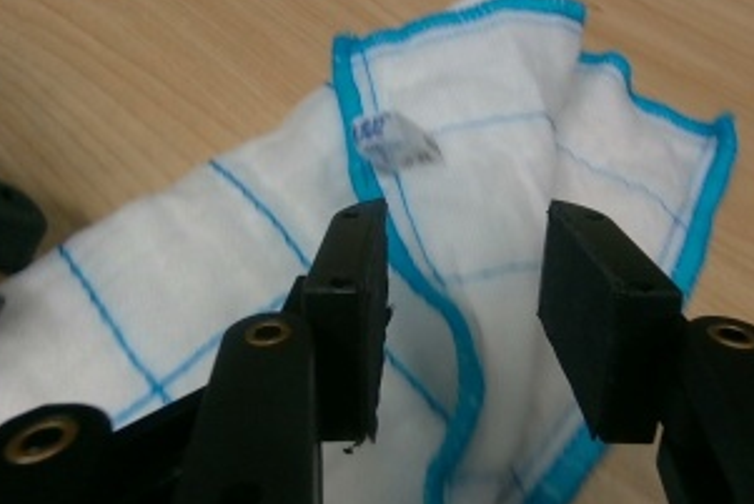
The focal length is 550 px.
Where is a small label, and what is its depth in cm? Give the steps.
Position in the image: (392, 141)
Edge pixels: (358, 151), (425, 131)
Apparent span = sqrt((425 - 358)^2 + (151 - 131)^2) = 70 px
Physical span ≈ 1.9 cm
Distance = focal length * physical span / apparent span = 550 * 1.9 / 70 = 14.9 cm
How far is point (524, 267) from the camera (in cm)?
13.6
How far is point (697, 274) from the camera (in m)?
0.16
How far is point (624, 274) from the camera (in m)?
0.07
